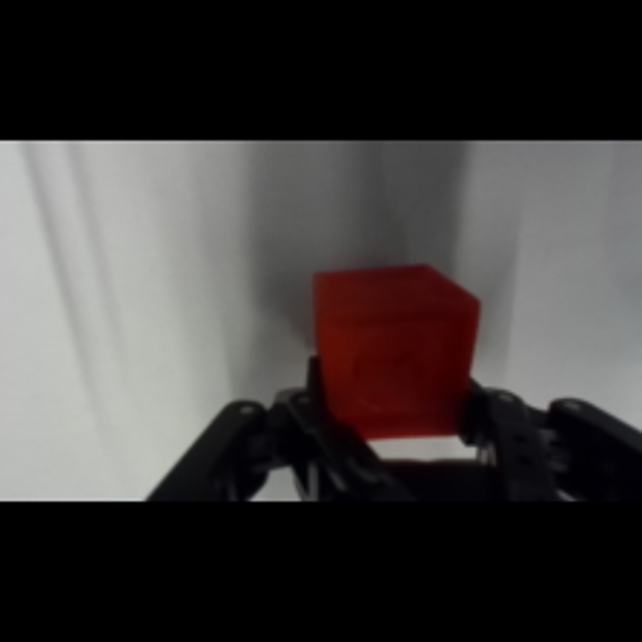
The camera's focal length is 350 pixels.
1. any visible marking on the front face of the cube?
There's a faint, darker squarish mark near the middle of the front face.
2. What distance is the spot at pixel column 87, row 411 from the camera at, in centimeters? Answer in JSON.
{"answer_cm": 19.4}
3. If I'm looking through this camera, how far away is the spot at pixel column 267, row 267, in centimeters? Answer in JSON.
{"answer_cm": 17.3}
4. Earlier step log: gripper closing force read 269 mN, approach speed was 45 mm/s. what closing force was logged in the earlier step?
269 mN
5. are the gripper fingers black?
Yes, the gripper fingers are black.
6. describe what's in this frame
A dark two-sided gripper has a red cube between its fingers, over a pale whitish surface with soft grey shadows and streaks.
